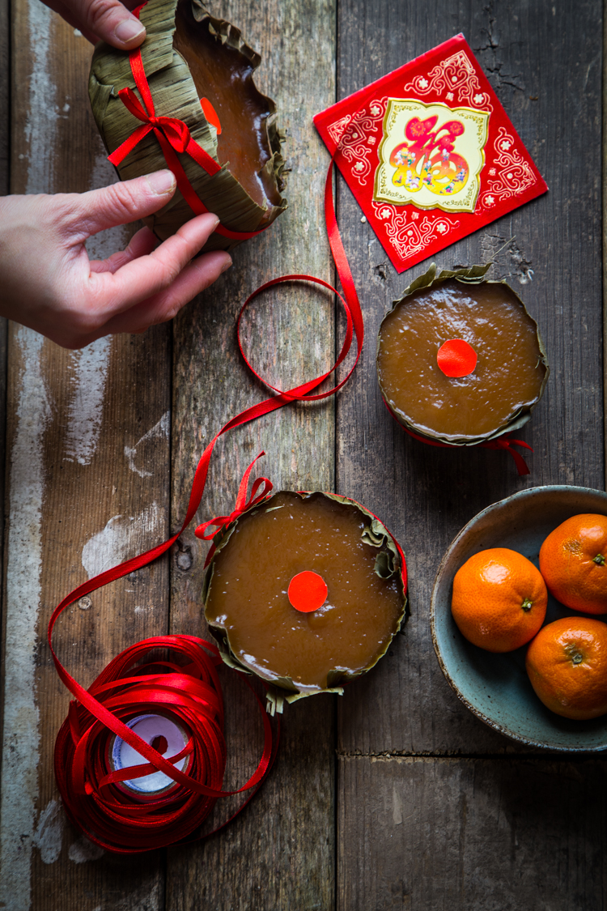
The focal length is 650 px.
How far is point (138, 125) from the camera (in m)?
0.286
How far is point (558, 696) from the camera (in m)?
0.293
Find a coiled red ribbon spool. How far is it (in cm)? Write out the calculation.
Location: (166, 694)
Opposite edges: (100, 844), (204, 641)
Size in the image = sqrt((204 - 100)**2 + (844 - 641)**2) = 228 px
Real size ~ 11.1 cm
Distance from the camera = focal length * real size / size in the image = 650 * 11.1 / 228 = 31.6 cm
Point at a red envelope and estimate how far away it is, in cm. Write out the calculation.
Location: (429, 153)
Opposite edges: (388, 73), (470, 233)
Size in the image = sqrt((470 - 388)**2 + (233 - 73)**2) = 180 px
Real size ~ 9.9 cm
Distance from the camera = focal length * real size / size in the image = 650 * 9.9 / 180 = 35.8 cm
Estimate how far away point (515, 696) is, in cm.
32.1
